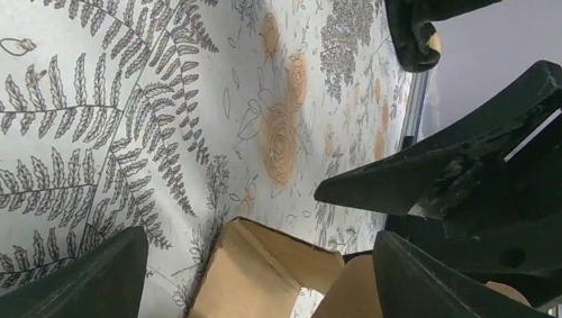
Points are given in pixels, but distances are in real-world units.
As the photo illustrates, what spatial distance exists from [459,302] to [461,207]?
179mm

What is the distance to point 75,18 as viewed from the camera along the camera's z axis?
0.13 m

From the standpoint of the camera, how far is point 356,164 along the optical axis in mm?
389

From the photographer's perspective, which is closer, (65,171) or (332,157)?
(65,171)

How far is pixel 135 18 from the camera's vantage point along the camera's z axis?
0.15m

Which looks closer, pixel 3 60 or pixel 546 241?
pixel 3 60

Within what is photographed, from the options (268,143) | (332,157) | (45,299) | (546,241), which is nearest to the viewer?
(45,299)

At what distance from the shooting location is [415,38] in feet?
1.61

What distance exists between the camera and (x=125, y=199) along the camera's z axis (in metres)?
0.15

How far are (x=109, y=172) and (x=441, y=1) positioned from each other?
38.8 centimetres

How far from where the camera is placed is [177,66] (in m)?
0.17

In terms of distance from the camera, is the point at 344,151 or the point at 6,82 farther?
the point at 344,151

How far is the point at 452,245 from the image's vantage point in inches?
7.95

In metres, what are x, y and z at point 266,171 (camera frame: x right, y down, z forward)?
(-0.007, 0.006, 0.242)

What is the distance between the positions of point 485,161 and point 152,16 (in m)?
0.17

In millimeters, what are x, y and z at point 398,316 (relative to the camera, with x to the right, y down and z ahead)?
(29, 39, 119)

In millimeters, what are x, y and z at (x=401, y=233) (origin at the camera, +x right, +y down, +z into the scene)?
(121, 75, 487)

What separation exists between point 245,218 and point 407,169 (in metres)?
0.08

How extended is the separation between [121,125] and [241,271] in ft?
0.29

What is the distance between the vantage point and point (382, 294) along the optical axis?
136 mm

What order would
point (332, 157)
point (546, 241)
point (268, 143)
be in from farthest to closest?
1. point (332, 157)
2. point (268, 143)
3. point (546, 241)

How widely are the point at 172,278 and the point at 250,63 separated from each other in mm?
104

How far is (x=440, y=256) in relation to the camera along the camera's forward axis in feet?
0.66
